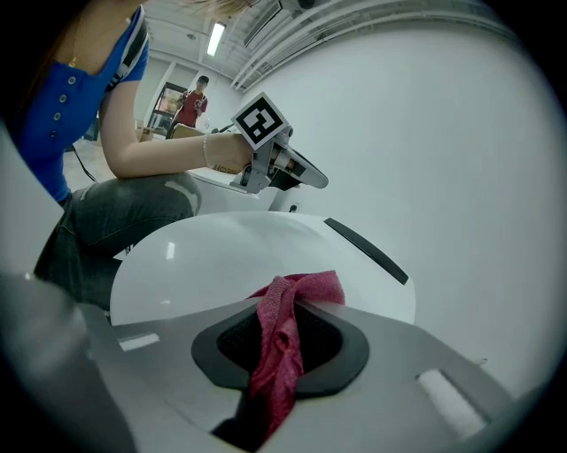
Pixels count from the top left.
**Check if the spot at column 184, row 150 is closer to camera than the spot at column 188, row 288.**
No

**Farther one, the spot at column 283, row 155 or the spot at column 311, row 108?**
spot at column 311, row 108

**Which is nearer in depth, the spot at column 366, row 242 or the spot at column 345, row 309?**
spot at column 345, row 309

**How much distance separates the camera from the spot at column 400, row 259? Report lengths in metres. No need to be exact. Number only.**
0.41

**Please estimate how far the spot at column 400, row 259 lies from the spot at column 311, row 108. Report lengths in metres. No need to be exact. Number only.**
1.25

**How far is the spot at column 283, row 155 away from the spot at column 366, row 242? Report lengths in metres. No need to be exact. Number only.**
0.32

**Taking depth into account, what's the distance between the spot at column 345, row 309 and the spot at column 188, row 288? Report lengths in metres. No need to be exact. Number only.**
0.13

